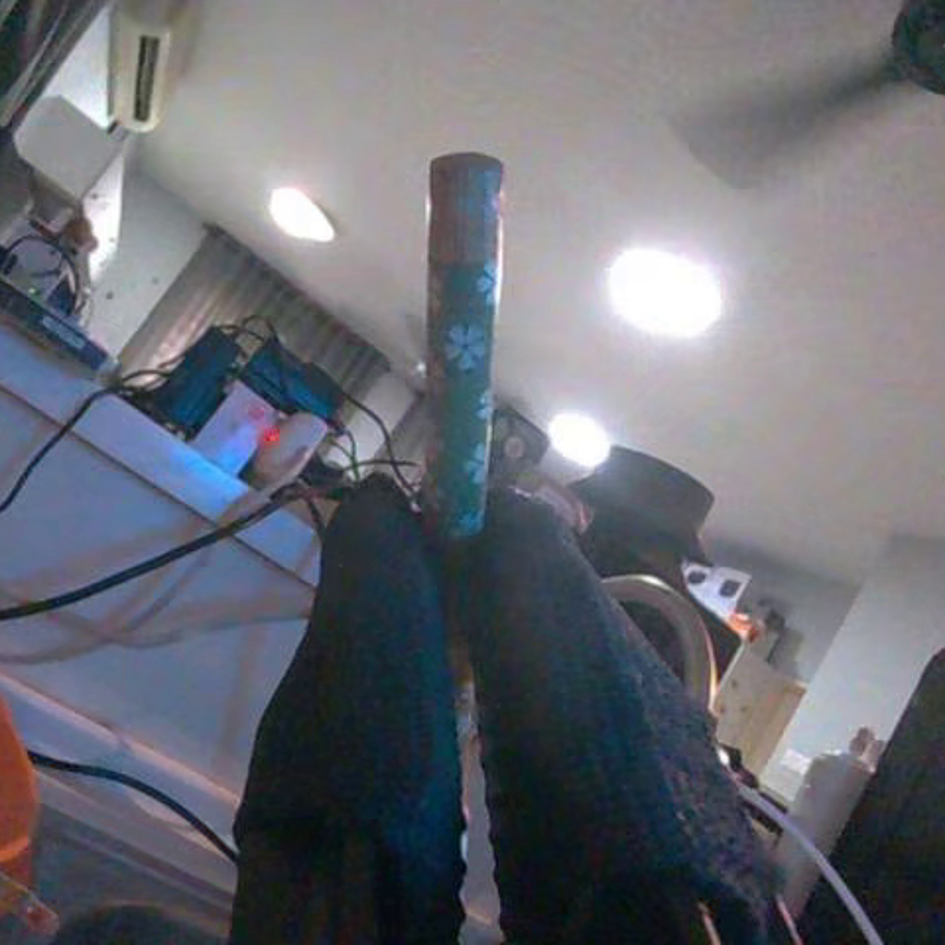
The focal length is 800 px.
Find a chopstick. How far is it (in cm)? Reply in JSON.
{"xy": [461, 335], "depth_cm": 8.5}
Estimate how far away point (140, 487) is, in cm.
52.2
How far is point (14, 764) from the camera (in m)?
0.372
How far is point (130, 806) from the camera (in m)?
0.532
